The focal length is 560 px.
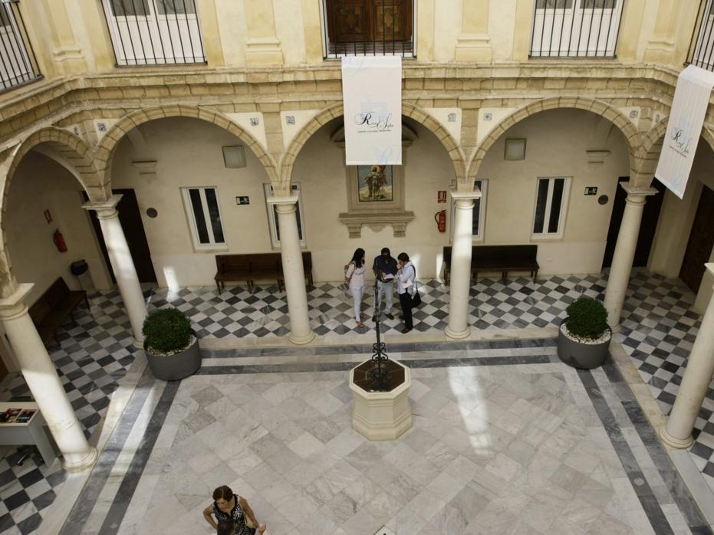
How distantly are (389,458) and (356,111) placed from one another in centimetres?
550

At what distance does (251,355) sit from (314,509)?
153 inches

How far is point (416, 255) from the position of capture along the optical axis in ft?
42.9

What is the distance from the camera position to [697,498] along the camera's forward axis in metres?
7.68

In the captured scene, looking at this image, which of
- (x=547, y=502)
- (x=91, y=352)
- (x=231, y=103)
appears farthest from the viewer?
(x=91, y=352)

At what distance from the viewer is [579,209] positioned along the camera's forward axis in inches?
493

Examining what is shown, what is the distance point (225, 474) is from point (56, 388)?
2.74 meters

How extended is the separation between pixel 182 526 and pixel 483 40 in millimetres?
8338

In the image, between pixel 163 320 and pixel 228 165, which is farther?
pixel 228 165

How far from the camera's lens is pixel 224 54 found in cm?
898

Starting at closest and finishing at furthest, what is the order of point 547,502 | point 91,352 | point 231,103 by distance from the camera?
1. point 547,502
2. point 231,103
3. point 91,352

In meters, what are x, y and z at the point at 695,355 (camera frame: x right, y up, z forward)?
(4.96, -1.29, 7.92)

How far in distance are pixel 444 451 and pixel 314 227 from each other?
19.7 ft

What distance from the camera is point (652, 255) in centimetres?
1318

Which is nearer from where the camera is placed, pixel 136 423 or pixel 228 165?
pixel 136 423

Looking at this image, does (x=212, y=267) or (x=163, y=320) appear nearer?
(x=163, y=320)

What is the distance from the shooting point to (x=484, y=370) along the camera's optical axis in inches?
407

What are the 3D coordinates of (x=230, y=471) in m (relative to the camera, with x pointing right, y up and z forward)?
(-1.90, -3.10, 8.72)

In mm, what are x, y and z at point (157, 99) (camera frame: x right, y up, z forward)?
(-3198, 2715, 9367)

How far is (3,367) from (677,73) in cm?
1272

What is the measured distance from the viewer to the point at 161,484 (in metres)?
8.59

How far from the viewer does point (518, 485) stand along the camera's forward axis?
8.09m

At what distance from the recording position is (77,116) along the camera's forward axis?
9.29 meters
